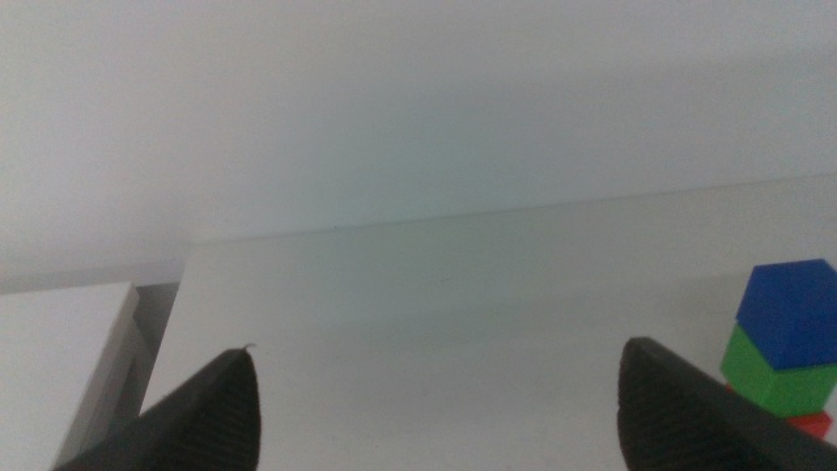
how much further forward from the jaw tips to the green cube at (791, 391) Roughly 23.5 centimeters.
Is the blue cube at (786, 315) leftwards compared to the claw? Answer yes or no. No
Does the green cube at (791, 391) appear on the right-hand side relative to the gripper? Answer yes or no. Yes
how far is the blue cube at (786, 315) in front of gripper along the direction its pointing Approx. 22.7 centimeters.
